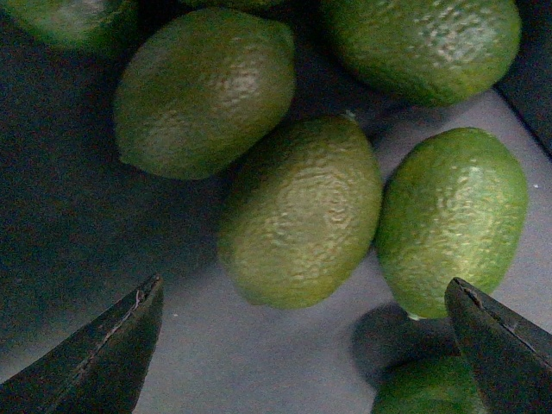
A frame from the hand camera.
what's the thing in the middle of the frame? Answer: It's an oval green fruit with speckled skin, much like an avocado.
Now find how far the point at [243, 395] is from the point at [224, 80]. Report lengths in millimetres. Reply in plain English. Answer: The point at [243, 395] lies at a distance from the point at [224, 80] of about 163 mm.
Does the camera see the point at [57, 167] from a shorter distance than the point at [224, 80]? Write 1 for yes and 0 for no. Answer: 0
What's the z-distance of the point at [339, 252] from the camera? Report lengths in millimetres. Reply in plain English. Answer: From where the picture was taken, the point at [339, 252] is about 136 mm away.
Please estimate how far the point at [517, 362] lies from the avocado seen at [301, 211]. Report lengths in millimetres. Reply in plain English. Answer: The Euclidean distance from the point at [517, 362] to the avocado seen at [301, 211] measures 80 mm.
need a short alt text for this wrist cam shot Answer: Several speckled green oval fruits lie on a dim grey surface, with dark gripper fingers at the lower edges.
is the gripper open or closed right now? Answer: The gripper is open, with its two fingers well apart.
